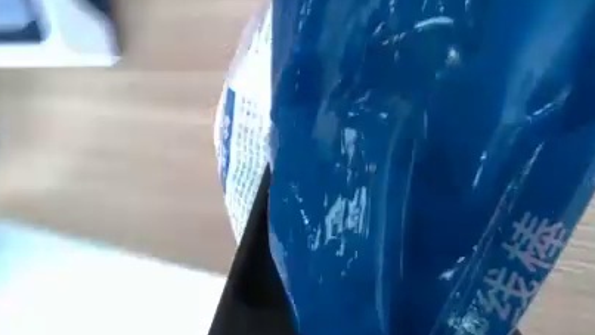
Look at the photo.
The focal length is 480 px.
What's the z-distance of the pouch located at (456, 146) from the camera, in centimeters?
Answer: 6.1
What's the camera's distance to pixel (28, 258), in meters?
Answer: 1.695
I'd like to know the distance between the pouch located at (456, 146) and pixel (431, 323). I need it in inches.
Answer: 0.9
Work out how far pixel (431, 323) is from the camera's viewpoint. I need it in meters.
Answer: 0.064
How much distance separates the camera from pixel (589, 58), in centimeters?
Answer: 5.5
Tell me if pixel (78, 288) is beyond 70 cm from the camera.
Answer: Yes.
